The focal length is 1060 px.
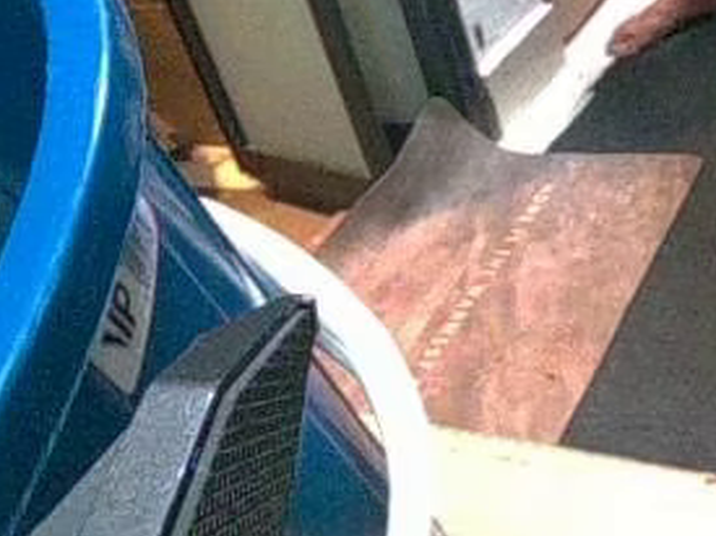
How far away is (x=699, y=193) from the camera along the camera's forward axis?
104.0 centimetres

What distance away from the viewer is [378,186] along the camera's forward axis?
45.54 inches

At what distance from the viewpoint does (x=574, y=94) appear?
1292 mm

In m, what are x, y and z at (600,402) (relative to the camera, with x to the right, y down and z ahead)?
(0.205, 0.113, 0.884)

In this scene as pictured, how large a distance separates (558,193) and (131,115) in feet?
3.099

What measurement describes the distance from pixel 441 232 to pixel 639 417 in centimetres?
34.9

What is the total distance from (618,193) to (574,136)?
145mm

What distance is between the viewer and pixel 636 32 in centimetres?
133.7

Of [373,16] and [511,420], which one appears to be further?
[373,16]

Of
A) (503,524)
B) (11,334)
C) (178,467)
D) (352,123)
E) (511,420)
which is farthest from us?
(352,123)

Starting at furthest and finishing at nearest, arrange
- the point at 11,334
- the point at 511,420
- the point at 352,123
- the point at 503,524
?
the point at 352,123 > the point at 511,420 > the point at 503,524 > the point at 11,334

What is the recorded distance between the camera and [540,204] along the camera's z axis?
1.115m

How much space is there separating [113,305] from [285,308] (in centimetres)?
9.8

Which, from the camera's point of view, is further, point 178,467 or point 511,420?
point 511,420

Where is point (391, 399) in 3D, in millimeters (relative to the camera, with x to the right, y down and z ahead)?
(10, 34, 285)

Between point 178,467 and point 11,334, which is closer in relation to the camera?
point 178,467

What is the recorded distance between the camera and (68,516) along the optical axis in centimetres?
8.3

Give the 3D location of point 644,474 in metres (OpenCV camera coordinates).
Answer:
(0.139, 0.100, 0.505)

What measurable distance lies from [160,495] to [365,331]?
0.721ft

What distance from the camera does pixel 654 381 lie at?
0.878m

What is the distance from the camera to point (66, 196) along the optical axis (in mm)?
191

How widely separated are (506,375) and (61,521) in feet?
2.874

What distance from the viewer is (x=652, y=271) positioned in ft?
3.200
